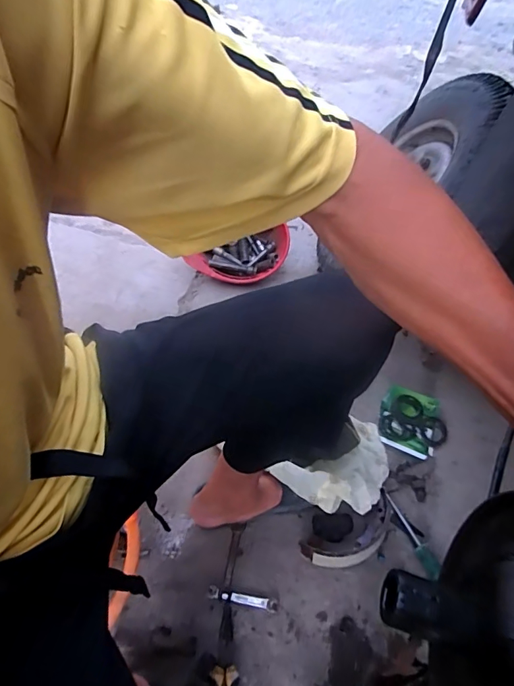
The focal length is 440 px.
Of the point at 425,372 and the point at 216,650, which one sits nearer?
the point at 216,650

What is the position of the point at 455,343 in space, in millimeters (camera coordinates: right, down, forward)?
(143, 1, 317)

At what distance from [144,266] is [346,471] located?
75.8 centimetres

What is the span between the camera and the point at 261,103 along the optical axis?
0.807 ft

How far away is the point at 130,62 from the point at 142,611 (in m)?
0.761

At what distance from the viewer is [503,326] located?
0.977 ft

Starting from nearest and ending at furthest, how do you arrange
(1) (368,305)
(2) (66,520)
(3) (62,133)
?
(3) (62,133) → (2) (66,520) → (1) (368,305)

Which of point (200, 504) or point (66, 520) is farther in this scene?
point (200, 504)

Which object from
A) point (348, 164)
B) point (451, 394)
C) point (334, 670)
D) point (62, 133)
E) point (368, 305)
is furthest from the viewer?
point (451, 394)

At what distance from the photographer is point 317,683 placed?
2.196 feet

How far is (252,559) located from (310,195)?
26.35 inches

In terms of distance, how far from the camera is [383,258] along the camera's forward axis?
0.316 metres

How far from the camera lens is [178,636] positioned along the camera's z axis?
2.252 feet

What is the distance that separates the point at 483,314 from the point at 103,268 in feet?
3.648

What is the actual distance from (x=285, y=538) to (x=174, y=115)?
746 mm

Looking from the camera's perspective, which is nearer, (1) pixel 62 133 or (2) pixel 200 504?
(1) pixel 62 133

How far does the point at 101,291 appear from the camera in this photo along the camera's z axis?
1.179m

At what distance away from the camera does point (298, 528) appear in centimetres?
80.9

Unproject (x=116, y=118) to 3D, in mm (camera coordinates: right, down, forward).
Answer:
(-72, -115, 226)

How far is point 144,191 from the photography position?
28.2cm

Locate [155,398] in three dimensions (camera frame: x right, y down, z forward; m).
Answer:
(-0.114, 0.063, 0.496)

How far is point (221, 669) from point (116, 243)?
3.430ft

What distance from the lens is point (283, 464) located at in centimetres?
78.0
